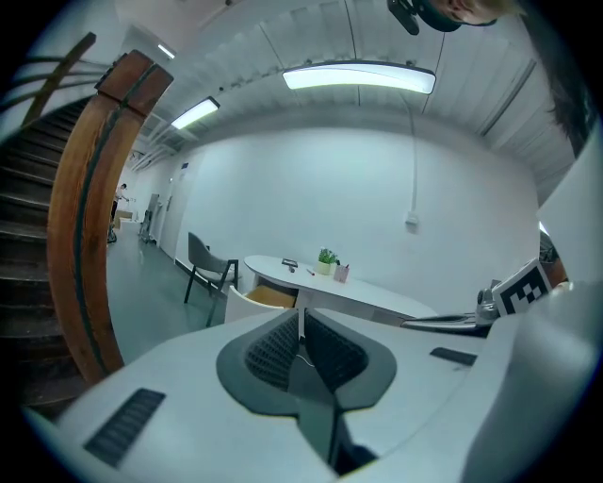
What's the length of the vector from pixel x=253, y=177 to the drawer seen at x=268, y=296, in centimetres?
The actual distance between pixel x=253, y=177 and the drawer seen at x=268, y=296 is close to 139.3cm.

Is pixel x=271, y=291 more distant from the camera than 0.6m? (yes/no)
Yes

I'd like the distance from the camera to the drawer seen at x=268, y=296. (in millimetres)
The z-distance from the camera to the drawer seen at x=268, y=296 is 833mm.

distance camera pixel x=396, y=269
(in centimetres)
Pixel x=396, y=269 appears at a camera distance of 101.4cm.

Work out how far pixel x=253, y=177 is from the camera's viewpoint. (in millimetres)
The z-distance from the camera to pixel x=253, y=177 is 1612mm.

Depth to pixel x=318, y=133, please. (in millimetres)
The depth of pixel x=318, y=133 is 1385mm.

